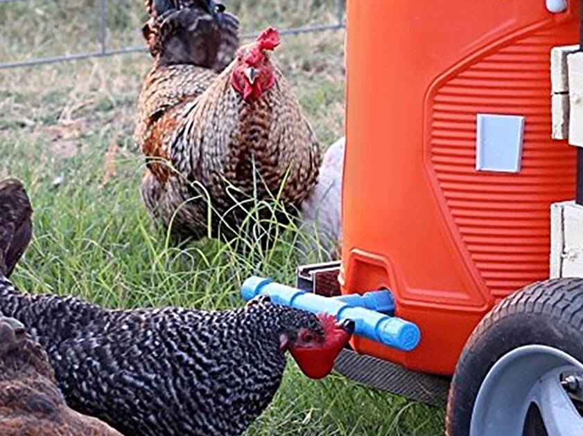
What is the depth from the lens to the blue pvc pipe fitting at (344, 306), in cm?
317.4
